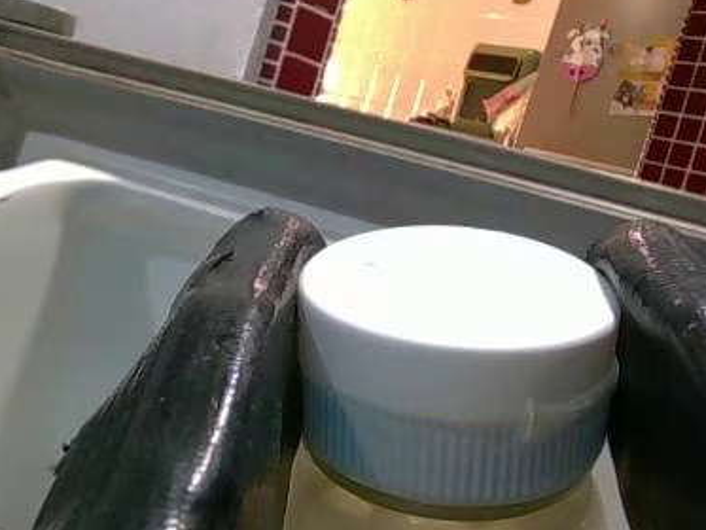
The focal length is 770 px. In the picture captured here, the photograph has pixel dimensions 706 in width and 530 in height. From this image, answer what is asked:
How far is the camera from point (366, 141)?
0.941ft

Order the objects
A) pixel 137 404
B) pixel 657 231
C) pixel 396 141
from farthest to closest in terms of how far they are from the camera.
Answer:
pixel 396 141 > pixel 657 231 > pixel 137 404

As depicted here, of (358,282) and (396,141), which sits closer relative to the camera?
(358,282)

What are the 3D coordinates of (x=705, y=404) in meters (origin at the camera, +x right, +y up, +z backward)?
(0.030, -0.012, -0.064)

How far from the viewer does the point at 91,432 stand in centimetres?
6.4

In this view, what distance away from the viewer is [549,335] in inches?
2.87

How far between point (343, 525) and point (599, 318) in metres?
0.033

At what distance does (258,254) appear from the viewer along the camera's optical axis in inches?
3.30

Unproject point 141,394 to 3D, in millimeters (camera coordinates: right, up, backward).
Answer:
(-17, -10, -64)

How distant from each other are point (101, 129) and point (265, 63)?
0.487 m

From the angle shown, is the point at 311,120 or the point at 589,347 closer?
the point at 589,347

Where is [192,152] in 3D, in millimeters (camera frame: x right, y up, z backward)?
(-64, 45, -307)

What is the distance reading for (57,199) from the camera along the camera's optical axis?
0.796 feet

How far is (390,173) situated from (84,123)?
138 millimetres

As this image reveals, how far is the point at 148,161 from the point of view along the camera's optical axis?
31.5 centimetres

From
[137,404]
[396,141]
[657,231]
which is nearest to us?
[137,404]

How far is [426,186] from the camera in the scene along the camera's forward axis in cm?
27.2

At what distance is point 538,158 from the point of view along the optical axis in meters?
0.263

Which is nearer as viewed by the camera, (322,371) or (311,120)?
(322,371)

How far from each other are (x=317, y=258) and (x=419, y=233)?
0.055 feet

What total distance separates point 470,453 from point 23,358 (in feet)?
0.670

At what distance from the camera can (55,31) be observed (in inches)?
13.44

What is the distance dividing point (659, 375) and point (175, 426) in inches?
1.72
